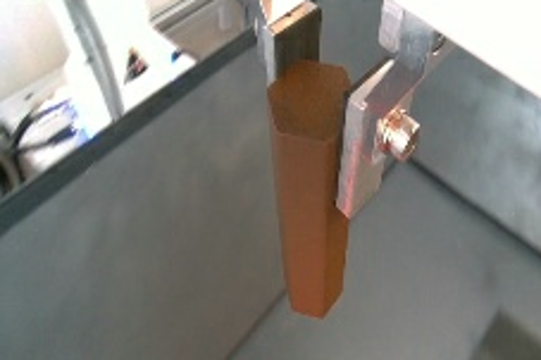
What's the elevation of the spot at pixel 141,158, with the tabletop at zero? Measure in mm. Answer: 147 mm
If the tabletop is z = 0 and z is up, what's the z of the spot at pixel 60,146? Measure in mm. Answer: 34 mm
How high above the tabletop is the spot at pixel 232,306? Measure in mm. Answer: 31 mm
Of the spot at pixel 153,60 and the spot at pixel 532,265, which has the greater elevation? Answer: the spot at pixel 153,60
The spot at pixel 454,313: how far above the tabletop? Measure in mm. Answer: 0 mm
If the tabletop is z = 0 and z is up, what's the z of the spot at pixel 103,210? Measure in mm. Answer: 137 mm
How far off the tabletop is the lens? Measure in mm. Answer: 409 mm
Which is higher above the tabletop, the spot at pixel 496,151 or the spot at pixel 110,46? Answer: the spot at pixel 110,46
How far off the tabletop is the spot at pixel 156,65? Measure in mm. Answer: 99 mm
